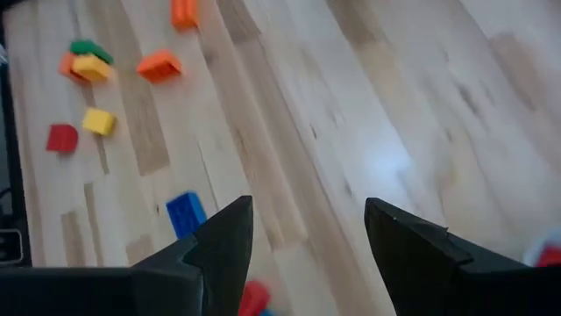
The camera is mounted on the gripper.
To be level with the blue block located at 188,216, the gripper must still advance 182 mm.
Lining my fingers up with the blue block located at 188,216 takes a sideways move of 121 mm to the left.
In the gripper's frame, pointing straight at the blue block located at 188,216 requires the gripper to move down.
